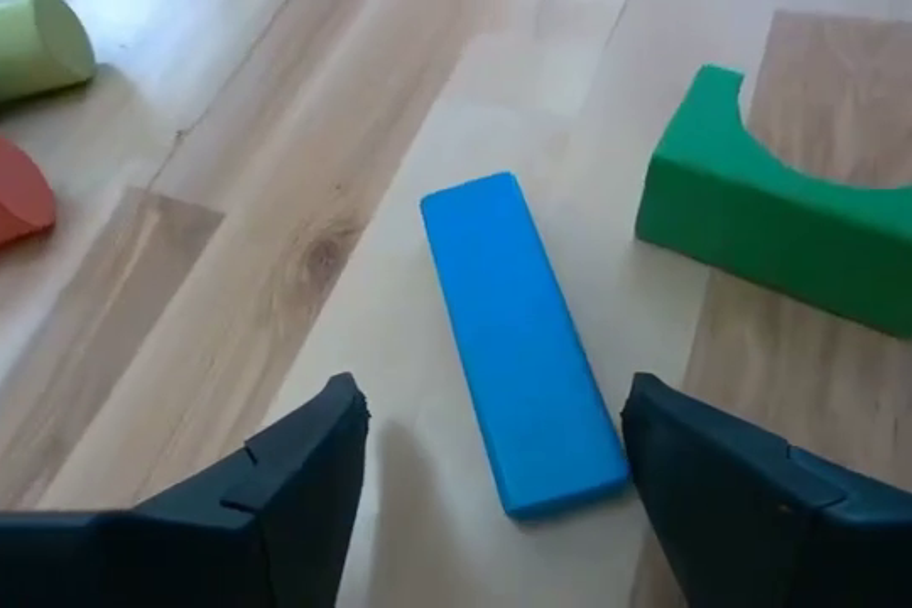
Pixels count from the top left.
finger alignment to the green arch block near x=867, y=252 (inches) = right by 2.8, up by 1.2
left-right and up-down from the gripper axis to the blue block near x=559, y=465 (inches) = right by 0.5, down by 0.3
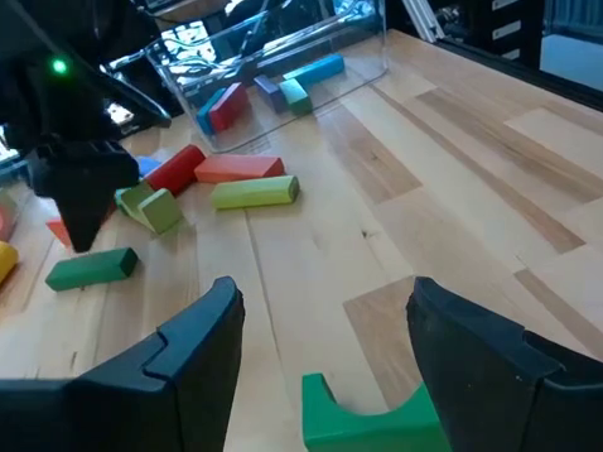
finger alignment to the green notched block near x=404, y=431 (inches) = right by 1.3, down by 2.6
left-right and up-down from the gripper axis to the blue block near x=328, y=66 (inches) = right by 1.3, up by 2.7
